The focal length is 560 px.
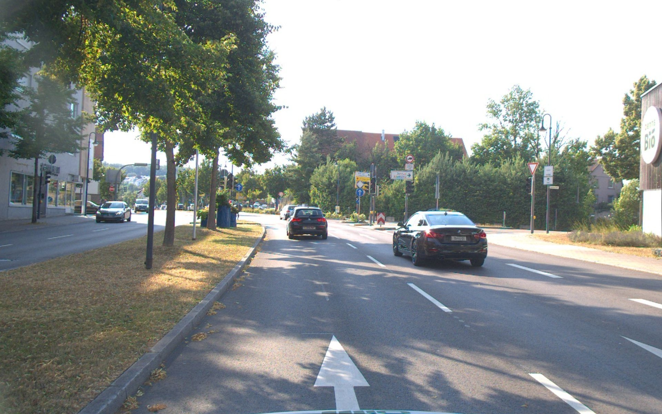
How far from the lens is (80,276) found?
1087 centimetres

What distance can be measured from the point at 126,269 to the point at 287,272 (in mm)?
3523

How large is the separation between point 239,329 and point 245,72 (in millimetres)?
10665

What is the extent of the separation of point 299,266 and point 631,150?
28803mm

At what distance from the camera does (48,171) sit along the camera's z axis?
39461 mm

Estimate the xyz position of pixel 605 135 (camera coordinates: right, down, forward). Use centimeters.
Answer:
(1745, -422, 3613)

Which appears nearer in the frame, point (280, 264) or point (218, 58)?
point (218, 58)

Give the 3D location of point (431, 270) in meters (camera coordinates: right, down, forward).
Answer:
(2.33, 1.57, 13.66)

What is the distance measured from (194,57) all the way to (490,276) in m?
8.23

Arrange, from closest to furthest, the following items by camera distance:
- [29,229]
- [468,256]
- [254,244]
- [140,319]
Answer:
[140,319], [468,256], [254,244], [29,229]

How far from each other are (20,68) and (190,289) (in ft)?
13.5

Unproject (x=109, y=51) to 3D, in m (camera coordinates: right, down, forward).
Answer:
(-3.72, -2.36, 9.10)

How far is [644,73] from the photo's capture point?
120 ft

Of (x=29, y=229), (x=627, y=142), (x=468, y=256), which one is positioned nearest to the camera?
(x=468, y=256)

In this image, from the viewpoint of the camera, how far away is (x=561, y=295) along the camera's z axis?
32.8 feet

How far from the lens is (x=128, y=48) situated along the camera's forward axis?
8.00 metres

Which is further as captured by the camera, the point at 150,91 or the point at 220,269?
the point at 220,269

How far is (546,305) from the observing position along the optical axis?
9029mm

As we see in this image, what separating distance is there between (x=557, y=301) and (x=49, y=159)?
3890 cm

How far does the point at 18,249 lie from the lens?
1769cm

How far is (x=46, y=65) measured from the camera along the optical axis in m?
8.69

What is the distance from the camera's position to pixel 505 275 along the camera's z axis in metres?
12.8

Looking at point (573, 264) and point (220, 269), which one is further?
point (573, 264)
